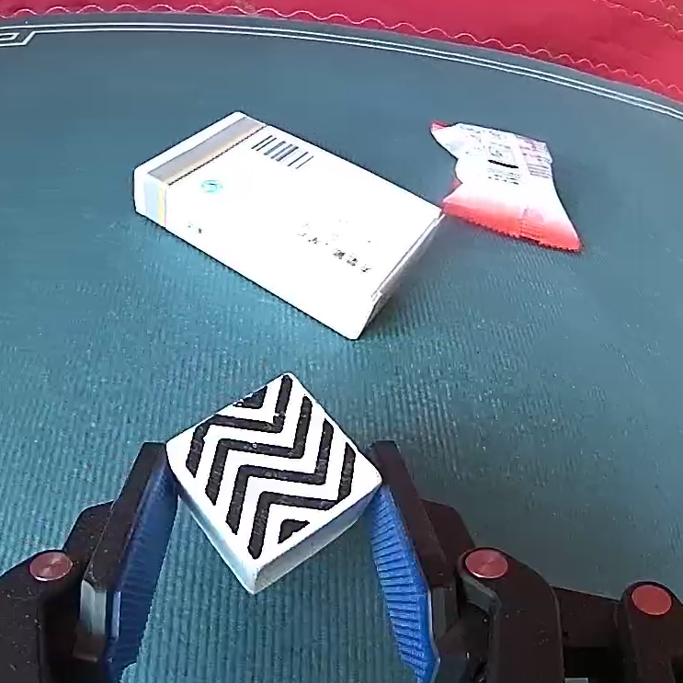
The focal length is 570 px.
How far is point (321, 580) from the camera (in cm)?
13.2
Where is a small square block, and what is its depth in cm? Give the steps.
Pixel: (271, 478)
Opposite edges: (201, 525), (341, 430)
Span in the image = sqrt((341 - 201)^2 + (525 - 430)^2) = 169 px
Real span: about 3.2 cm
Depth = focal length * real span / span in the image = 570 * 3.2 / 169 = 10.8 cm
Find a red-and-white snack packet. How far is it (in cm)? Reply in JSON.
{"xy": [501, 171], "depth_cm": 22.8}
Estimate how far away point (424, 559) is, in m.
0.078
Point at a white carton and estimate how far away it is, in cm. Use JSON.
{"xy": [287, 213], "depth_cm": 19.5}
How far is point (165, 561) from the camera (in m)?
0.131
